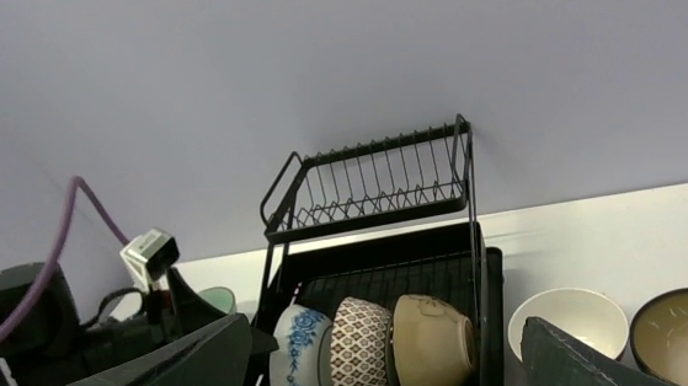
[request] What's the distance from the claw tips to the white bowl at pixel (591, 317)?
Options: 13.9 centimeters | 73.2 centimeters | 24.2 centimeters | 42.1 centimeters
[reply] 42.1 centimeters
